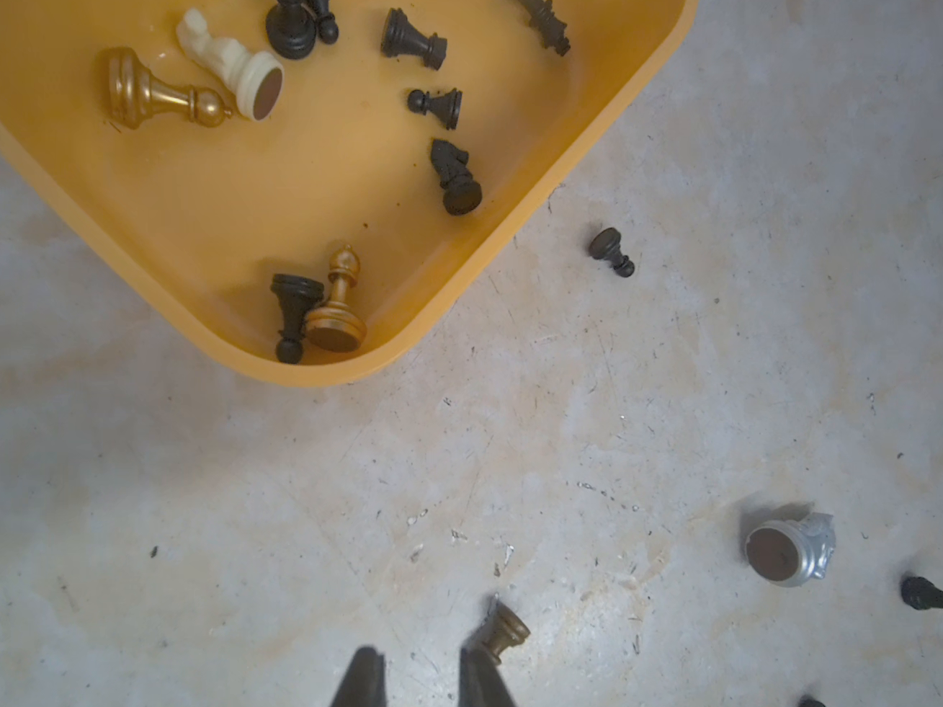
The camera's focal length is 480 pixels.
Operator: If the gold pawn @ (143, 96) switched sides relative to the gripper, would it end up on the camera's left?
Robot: No.
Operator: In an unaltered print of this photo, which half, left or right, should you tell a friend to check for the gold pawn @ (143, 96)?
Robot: Left.
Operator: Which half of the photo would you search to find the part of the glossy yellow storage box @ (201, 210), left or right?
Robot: Left.
